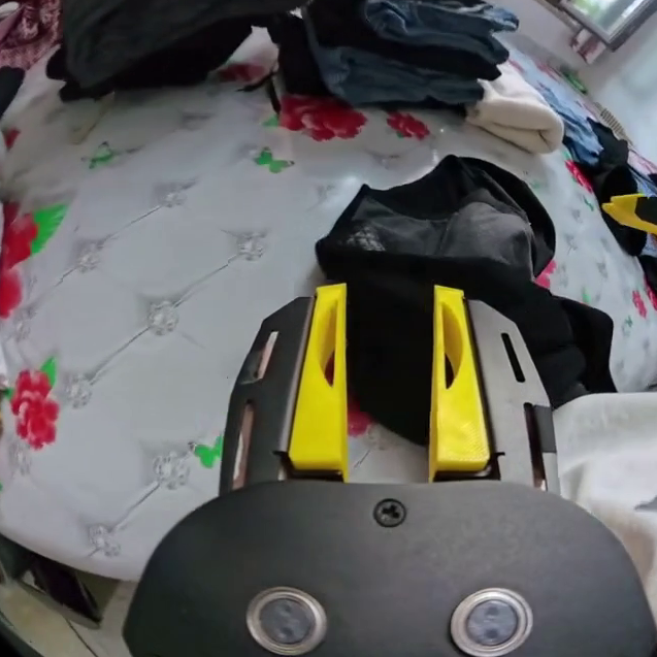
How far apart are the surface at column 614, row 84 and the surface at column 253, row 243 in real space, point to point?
Roughly 259.3 cm.
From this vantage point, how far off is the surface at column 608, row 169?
Roughly 48.3 cm.
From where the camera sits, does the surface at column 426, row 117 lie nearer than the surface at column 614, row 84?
Yes.
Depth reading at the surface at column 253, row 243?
Roughly 30.9 cm.
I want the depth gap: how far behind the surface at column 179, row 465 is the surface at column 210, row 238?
Roughly 6.5 cm.
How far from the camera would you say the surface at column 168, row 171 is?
Roughly 31.3 cm.
